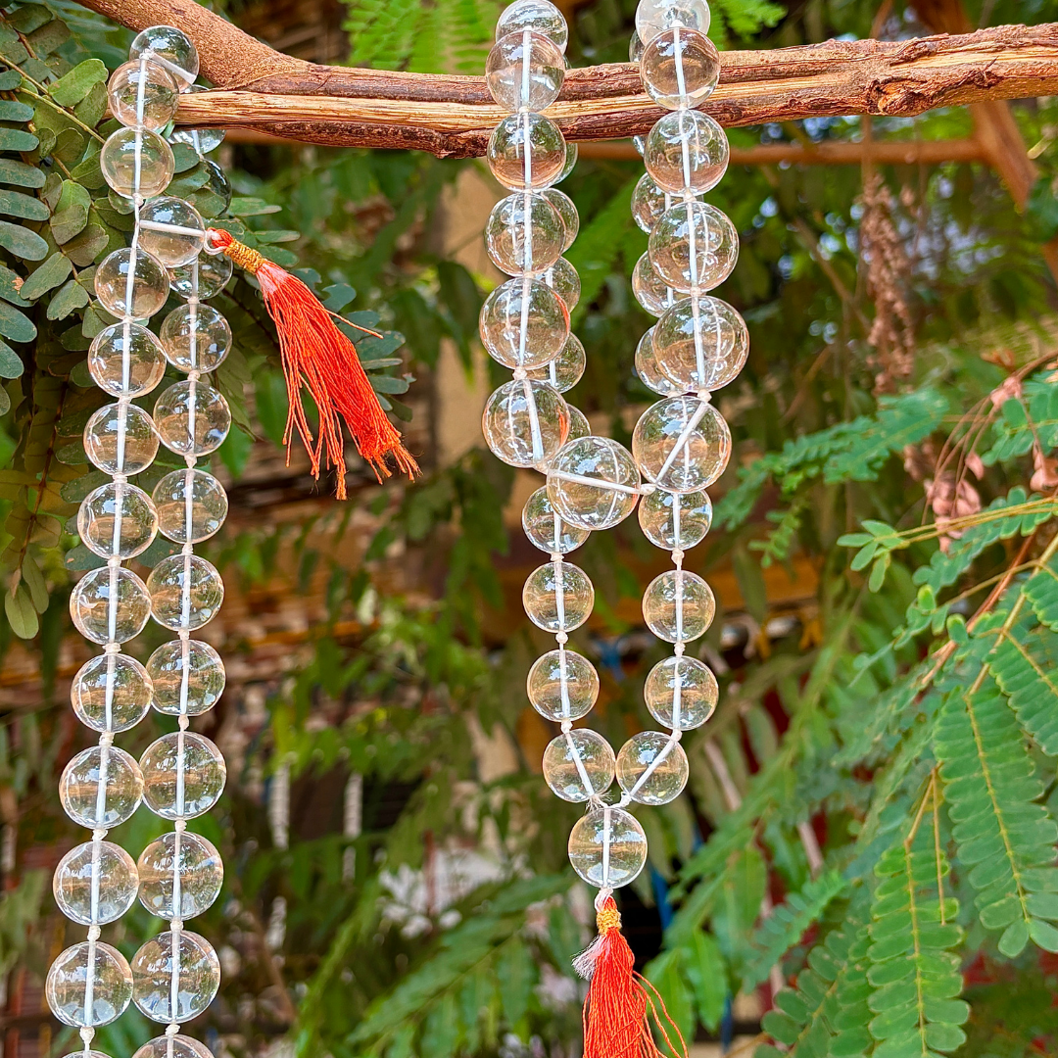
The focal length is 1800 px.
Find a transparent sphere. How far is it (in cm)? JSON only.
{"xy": [682, 445], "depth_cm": 24.7}
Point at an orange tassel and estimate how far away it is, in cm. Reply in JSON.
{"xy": [319, 371], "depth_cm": 25.9}
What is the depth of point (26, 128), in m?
0.27
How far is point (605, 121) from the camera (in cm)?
26.0
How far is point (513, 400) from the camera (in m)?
0.25
